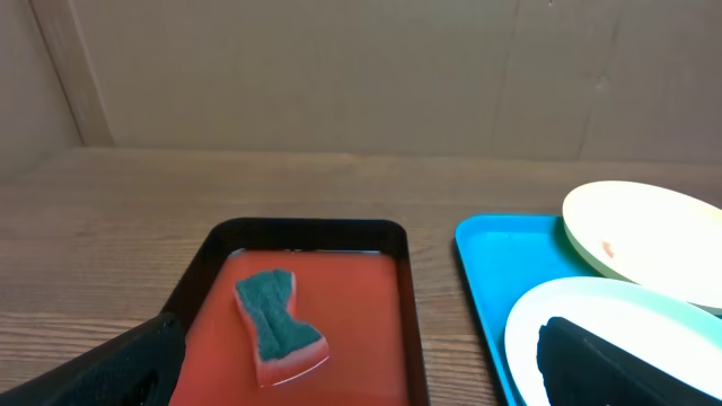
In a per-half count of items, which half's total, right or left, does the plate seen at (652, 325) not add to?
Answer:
left
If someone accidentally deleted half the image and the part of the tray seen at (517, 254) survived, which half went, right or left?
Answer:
left
